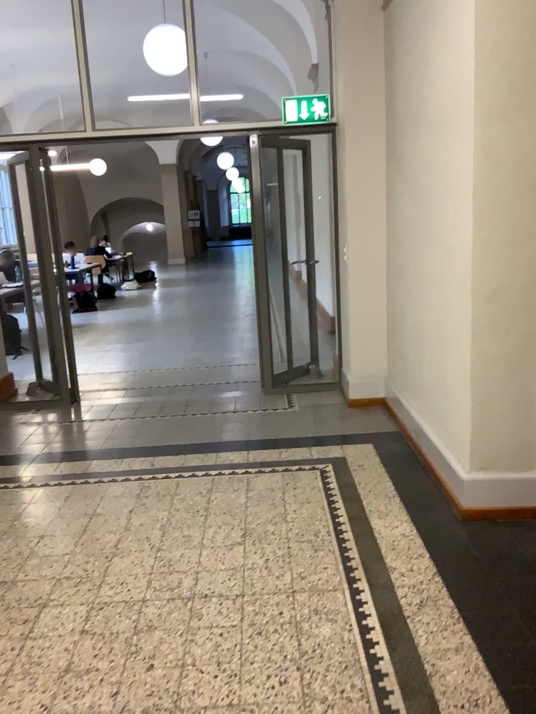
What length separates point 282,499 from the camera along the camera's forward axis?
3459 millimetres

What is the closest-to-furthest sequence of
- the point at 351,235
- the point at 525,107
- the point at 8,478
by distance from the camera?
1. the point at 525,107
2. the point at 8,478
3. the point at 351,235

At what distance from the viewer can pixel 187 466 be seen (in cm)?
400

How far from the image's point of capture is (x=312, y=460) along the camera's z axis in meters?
4.00

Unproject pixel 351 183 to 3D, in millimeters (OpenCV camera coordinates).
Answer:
(614, -1269, 4734)

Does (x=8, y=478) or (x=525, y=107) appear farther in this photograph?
(x=8, y=478)

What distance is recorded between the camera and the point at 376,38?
14.9ft

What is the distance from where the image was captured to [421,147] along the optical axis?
3700 millimetres

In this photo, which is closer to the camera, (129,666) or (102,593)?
(129,666)

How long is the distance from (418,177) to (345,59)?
54.3 inches

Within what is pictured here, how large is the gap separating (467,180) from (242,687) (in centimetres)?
221

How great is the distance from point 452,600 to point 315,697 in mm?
724

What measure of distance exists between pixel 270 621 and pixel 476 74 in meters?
2.37

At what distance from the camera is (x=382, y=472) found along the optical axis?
12.2 feet

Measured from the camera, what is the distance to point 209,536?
311cm

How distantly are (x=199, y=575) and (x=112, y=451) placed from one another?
173cm

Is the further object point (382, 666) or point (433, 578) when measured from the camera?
point (433, 578)

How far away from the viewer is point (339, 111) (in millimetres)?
4705

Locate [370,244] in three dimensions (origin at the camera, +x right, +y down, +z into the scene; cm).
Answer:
(76, -83, 479)

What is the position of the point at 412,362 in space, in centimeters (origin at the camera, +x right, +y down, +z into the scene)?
(96, 4, 433)

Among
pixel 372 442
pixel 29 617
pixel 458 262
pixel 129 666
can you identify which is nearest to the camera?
pixel 129 666

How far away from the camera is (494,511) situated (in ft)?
10.2

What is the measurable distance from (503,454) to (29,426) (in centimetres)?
339
